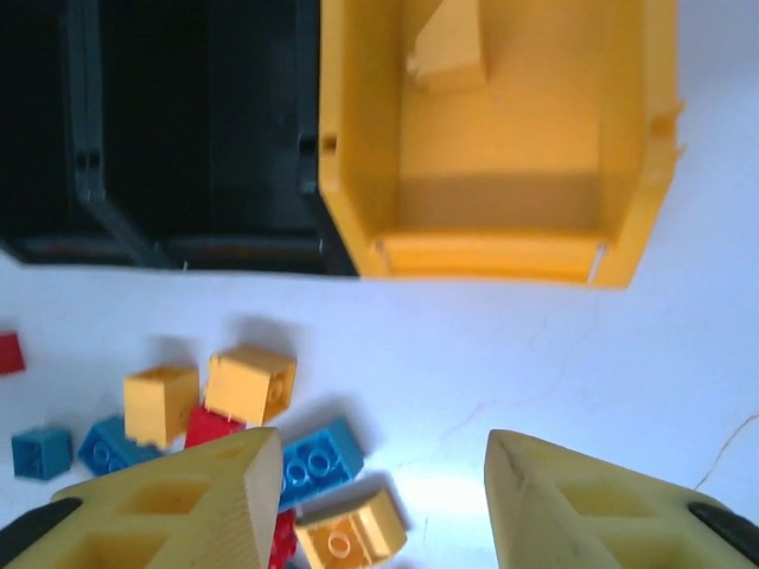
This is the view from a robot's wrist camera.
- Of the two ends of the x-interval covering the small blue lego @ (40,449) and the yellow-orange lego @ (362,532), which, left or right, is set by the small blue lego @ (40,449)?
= left
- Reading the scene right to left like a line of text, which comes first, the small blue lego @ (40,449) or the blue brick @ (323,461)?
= the blue brick
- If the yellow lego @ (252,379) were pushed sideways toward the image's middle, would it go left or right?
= right
